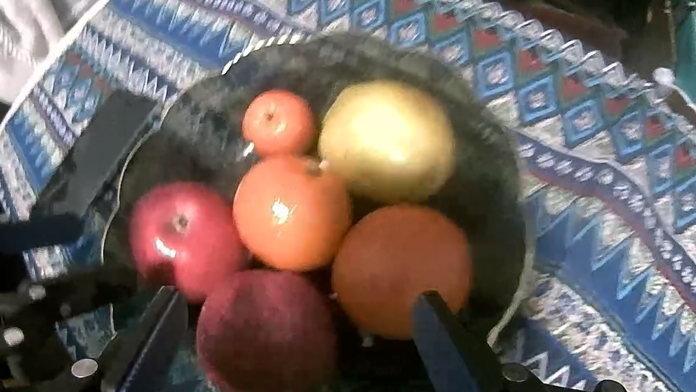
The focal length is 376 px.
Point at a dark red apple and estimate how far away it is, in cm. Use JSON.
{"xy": [267, 336], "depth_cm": 14.8}
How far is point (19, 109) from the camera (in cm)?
37.6
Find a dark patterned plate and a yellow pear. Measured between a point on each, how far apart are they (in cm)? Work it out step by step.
Dark patterned plate: pixel (495, 171), depth ~ 16.6 cm
Yellow pear: pixel (388, 141), depth ~ 17.4 cm
Difference in the image plane ~ 5.5 cm
Depth difference = 17.4 - 16.6 = 0.8 cm
Distance = sqrt(difference in the image plane**2 + depth difference**2) = sqrt(5.5**2 + 0.8**2) = 5.6 cm
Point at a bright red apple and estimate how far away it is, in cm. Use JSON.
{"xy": [182, 238], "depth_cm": 18.8}
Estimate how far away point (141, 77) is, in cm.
33.8
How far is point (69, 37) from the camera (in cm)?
38.7
